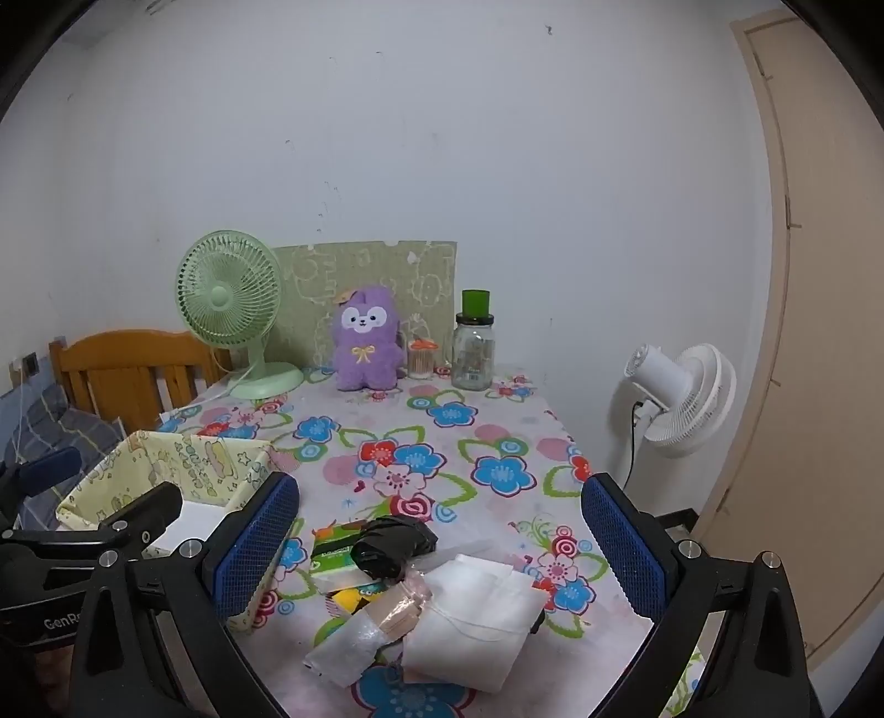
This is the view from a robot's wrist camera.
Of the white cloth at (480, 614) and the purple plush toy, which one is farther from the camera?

The purple plush toy

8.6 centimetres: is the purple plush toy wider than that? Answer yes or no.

Yes

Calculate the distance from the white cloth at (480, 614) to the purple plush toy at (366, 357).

About 52.2 centimetres

